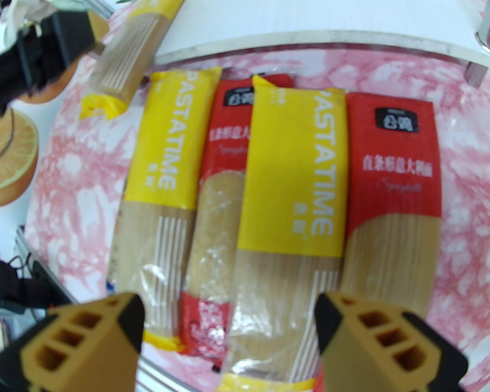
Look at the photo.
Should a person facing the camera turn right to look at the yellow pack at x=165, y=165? Yes.
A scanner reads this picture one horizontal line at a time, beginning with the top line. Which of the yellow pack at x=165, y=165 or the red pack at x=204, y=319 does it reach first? The yellow pack.
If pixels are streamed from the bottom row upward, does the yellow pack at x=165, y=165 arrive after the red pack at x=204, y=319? Yes.
